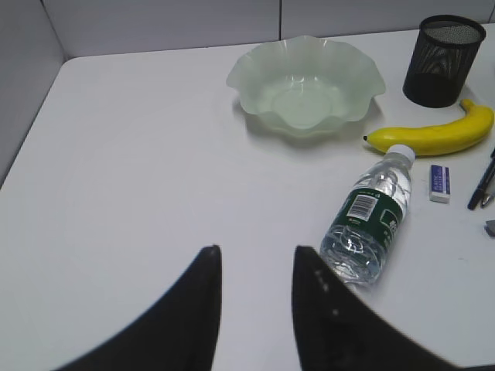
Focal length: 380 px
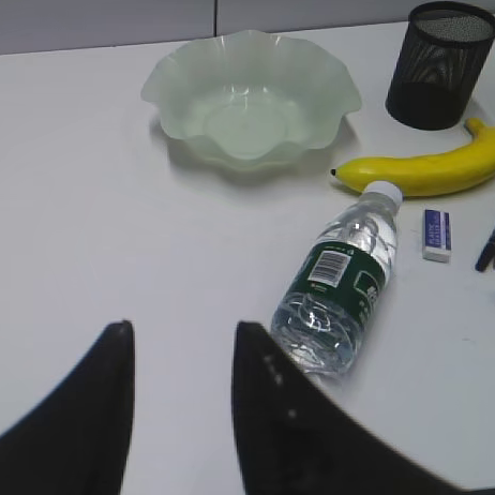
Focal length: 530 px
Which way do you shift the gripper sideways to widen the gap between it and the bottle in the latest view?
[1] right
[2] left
[2] left
